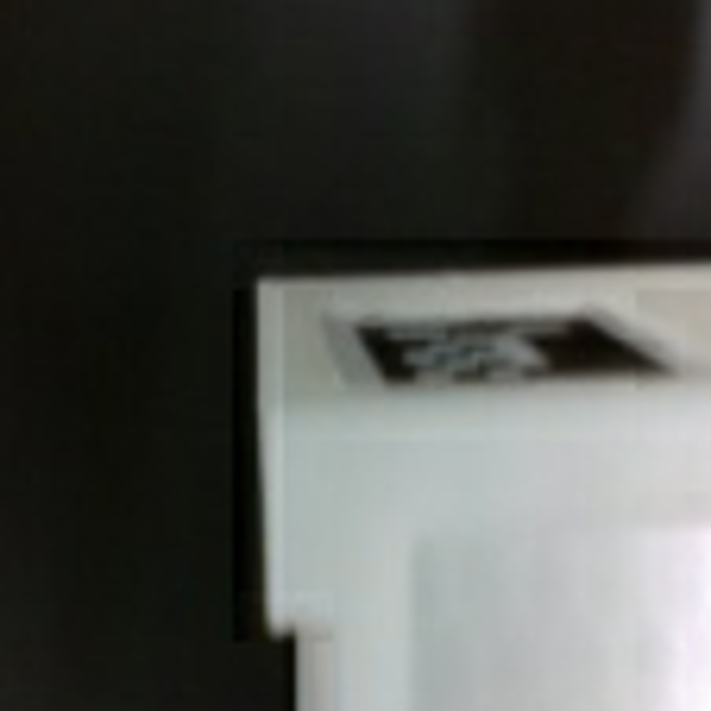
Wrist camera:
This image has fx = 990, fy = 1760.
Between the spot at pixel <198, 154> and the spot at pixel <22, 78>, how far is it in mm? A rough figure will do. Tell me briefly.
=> 20 mm or so.
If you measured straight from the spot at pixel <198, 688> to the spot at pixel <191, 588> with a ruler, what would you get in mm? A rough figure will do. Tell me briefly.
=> Looks like 7 mm.
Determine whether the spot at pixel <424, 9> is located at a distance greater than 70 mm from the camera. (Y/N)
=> Y
